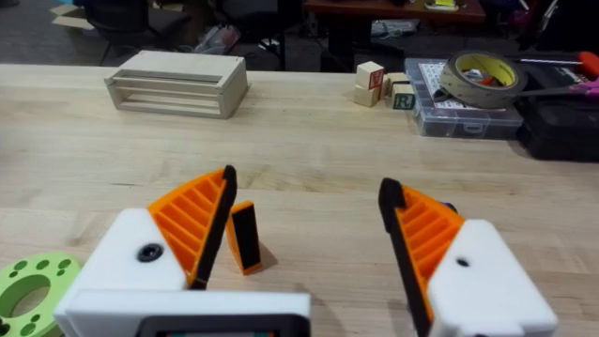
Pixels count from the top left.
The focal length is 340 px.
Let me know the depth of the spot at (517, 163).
0.44 meters
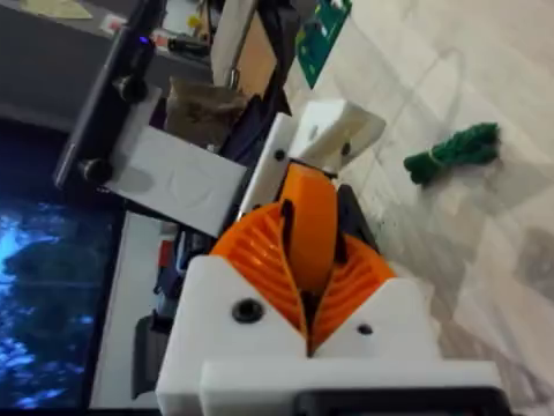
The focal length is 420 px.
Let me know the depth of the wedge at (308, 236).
0.18 meters
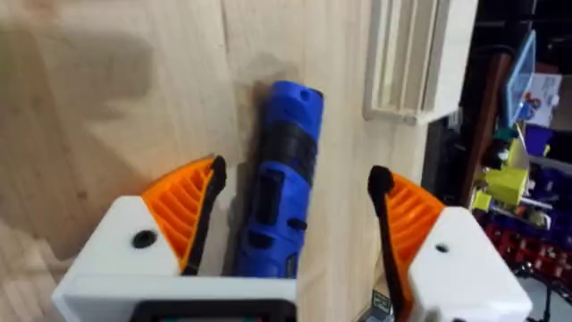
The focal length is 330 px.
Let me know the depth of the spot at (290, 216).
0.21 meters
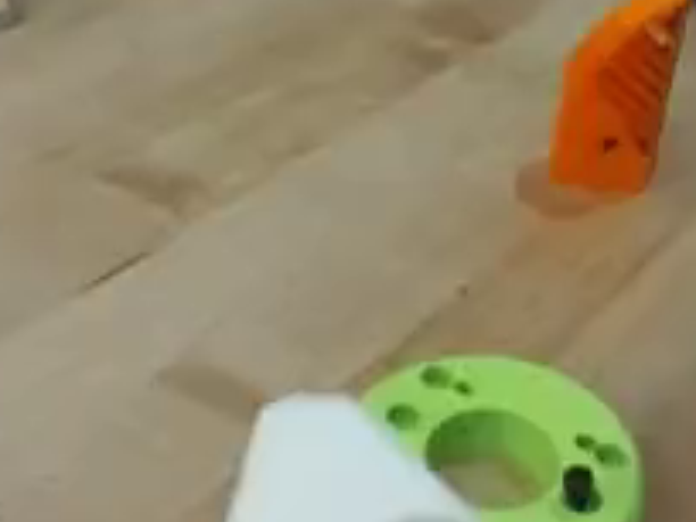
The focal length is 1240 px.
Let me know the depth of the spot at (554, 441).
0.35 meters
